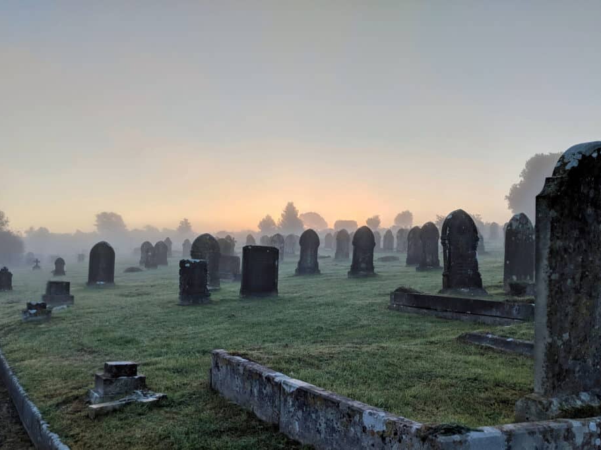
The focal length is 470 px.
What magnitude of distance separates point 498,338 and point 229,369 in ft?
16.2

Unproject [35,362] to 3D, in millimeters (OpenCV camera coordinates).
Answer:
(-5648, 2926, 10051)

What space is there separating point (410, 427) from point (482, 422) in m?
1.64

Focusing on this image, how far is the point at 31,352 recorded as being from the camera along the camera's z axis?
36.6ft

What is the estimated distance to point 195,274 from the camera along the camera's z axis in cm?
1791

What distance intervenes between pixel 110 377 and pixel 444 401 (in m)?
4.73

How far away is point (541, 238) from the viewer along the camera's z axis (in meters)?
4.81

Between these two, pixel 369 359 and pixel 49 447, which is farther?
pixel 369 359

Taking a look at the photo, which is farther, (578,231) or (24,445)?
(24,445)

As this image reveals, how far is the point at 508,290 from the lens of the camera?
1559 centimetres

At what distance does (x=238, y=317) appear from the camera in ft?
45.2

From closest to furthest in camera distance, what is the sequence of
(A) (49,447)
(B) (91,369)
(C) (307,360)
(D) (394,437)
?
(D) (394,437), (A) (49,447), (C) (307,360), (B) (91,369)

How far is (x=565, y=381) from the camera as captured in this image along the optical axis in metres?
4.67

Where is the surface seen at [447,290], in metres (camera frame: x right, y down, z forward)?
(5.13, 2.28, 16.35)

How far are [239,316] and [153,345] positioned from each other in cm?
375

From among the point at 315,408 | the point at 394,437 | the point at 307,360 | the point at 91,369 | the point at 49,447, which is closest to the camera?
the point at 394,437

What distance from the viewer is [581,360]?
4790mm

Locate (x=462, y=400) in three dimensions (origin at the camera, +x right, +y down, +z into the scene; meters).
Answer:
(1.91, 2.08, 5.55)

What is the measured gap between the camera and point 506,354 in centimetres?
802

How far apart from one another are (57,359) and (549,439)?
31.8 feet

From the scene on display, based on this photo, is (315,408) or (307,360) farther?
(307,360)

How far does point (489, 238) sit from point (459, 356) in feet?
234

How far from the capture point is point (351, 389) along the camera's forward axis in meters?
5.77
